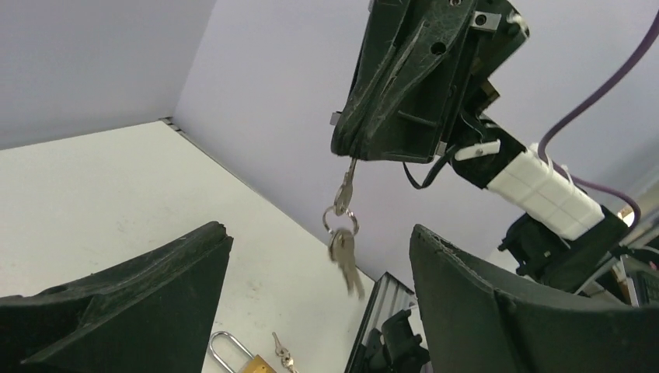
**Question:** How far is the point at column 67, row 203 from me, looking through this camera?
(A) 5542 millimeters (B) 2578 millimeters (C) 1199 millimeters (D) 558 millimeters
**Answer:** D

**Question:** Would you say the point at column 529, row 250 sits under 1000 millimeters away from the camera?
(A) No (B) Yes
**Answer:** B

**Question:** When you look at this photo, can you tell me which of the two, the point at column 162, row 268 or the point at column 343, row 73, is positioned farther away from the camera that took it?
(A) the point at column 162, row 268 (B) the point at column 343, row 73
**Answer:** B

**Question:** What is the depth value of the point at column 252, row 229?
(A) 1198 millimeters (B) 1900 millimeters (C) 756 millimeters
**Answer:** C

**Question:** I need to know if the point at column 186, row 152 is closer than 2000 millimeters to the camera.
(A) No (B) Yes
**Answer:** B

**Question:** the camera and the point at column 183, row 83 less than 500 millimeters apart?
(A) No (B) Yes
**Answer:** A

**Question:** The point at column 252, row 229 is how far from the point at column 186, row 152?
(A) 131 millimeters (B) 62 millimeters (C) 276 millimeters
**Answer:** C

